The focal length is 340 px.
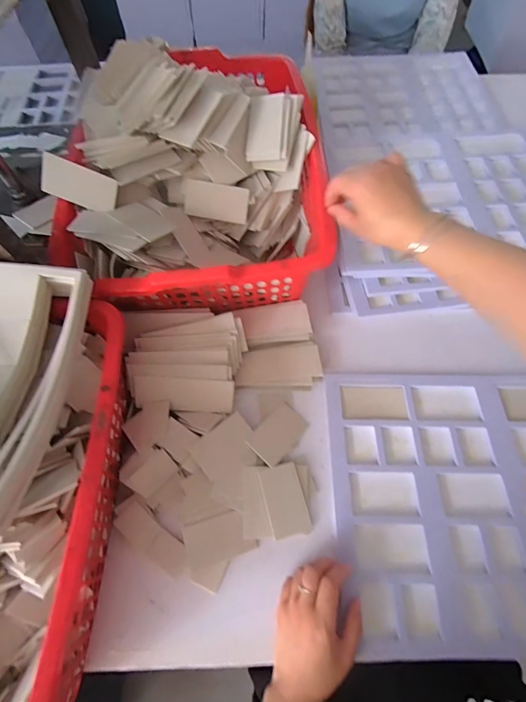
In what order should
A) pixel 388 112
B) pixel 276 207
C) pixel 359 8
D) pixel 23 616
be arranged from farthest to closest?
pixel 359 8 → pixel 388 112 → pixel 276 207 → pixel 23 616

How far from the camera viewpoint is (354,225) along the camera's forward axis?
38.4 centimetres

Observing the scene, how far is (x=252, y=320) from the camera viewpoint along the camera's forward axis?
544mm

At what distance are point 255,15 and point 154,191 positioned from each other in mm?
1702

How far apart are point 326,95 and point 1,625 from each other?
1.114 metres

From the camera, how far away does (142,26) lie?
162.8cm

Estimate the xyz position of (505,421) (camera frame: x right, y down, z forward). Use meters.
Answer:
(0.363, 0.106, 0.506)

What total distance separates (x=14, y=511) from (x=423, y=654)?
18.25 inches

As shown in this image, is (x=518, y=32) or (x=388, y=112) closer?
(x=388, y=112)

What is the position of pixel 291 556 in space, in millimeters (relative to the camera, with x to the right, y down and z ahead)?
(37, 264, 436)

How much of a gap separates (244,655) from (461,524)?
31.5 cm

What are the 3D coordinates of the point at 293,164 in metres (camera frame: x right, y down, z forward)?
(0.048, -0.296, 0.537)

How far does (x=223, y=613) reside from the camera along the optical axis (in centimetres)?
41.6

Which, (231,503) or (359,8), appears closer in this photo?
(231,503)

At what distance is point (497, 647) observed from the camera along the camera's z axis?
15.33 inches

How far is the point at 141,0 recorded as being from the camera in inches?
61.17

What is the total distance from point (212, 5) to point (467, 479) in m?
2.163

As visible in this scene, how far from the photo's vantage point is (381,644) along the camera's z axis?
0.392m

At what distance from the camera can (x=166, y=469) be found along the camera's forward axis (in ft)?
1.517

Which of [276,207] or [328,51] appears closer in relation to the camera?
[276,207]

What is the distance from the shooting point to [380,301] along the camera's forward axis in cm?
58.9

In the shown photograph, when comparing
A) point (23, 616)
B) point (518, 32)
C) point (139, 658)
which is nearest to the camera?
point (23, 616)

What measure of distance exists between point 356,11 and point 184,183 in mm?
907
